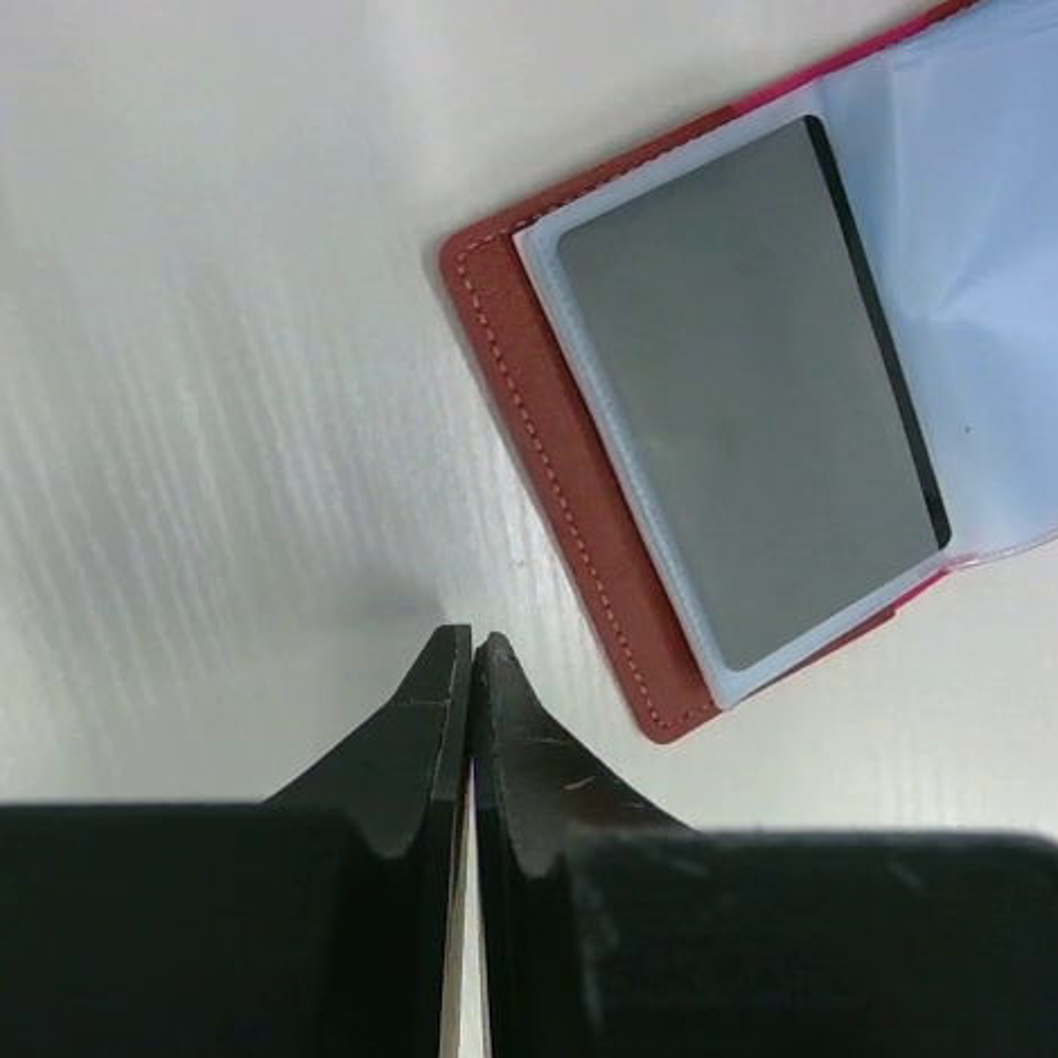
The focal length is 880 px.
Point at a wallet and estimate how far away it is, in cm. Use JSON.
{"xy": [829, 348], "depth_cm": 16.3}
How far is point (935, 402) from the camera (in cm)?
16.9
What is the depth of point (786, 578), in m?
0.168
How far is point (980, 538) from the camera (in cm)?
17.5
